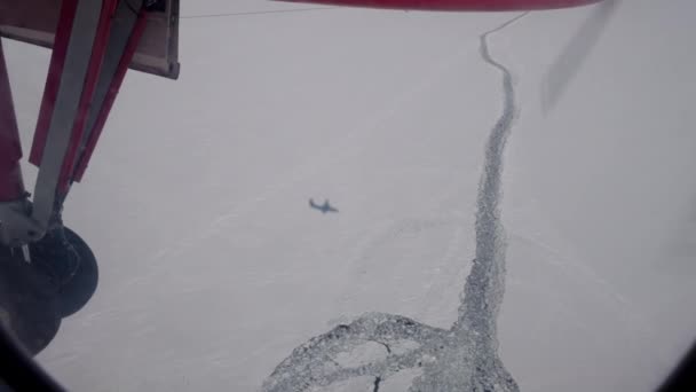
distance camera to the landing gear at 66,268: 13 ft
